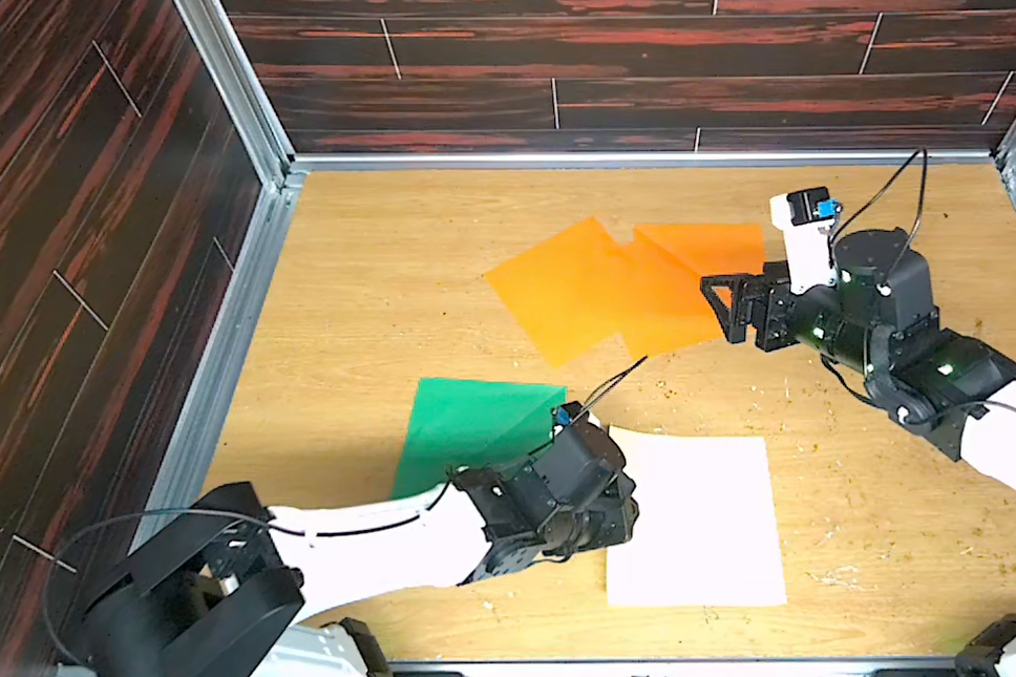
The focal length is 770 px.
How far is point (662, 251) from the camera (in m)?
1.116
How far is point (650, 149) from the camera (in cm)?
128.3
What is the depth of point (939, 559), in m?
0.850
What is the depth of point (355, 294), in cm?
108.0
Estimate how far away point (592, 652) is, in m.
0.802
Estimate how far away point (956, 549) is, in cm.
85.8
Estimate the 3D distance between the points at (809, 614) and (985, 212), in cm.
67.3
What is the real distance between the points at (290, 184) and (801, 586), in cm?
94.9
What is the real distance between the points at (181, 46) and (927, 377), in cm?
97.9
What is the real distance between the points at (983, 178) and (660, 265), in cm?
55.3
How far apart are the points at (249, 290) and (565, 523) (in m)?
0.669
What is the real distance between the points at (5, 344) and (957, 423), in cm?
82.3
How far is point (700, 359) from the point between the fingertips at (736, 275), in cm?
24.7
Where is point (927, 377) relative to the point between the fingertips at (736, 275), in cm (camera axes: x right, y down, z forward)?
10.4, 6.5, -22.2
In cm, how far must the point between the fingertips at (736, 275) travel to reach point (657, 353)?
25.8
